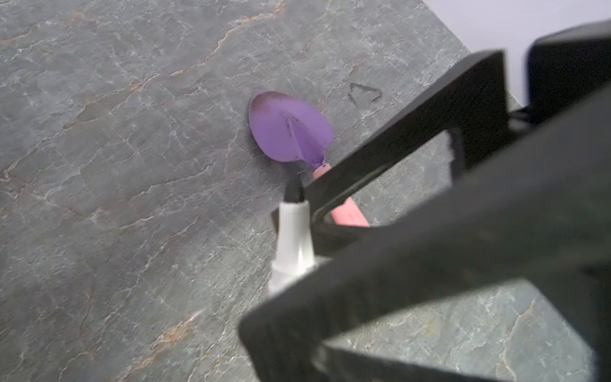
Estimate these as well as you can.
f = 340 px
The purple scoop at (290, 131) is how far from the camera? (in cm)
30.8 cm
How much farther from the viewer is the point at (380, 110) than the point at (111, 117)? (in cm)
11.4 cm
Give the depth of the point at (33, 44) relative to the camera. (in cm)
29.8 cm
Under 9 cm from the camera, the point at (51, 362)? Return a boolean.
false
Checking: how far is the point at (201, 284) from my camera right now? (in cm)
24.4 cm
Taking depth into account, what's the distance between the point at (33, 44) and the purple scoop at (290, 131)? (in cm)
23.9 cm
